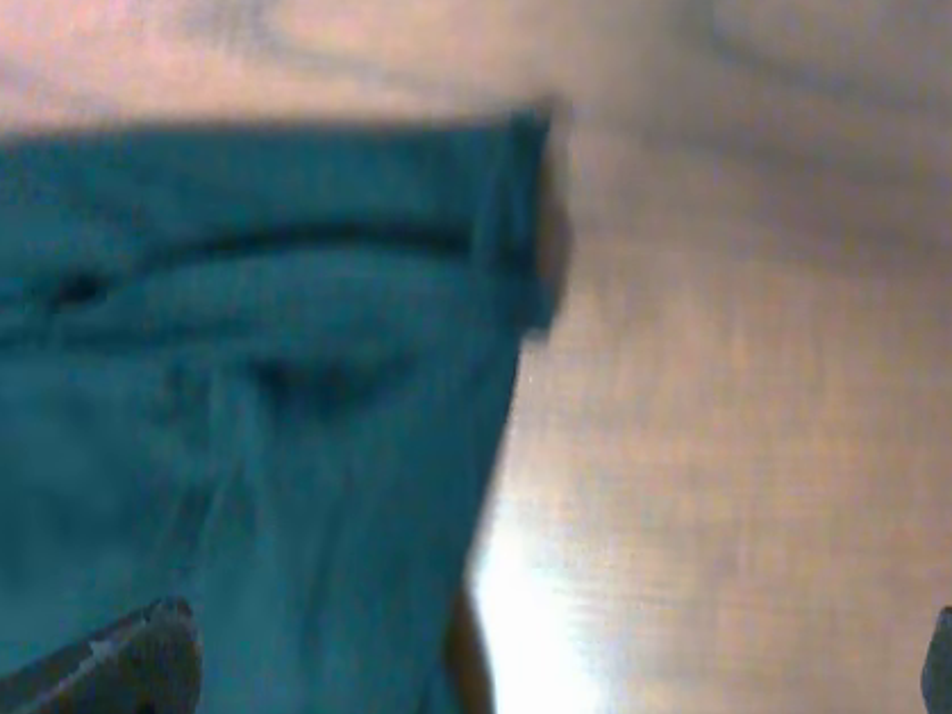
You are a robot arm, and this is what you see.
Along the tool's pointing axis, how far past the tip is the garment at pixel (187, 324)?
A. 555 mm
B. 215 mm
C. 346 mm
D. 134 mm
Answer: D
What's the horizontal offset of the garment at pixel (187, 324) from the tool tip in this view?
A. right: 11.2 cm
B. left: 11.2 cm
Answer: B
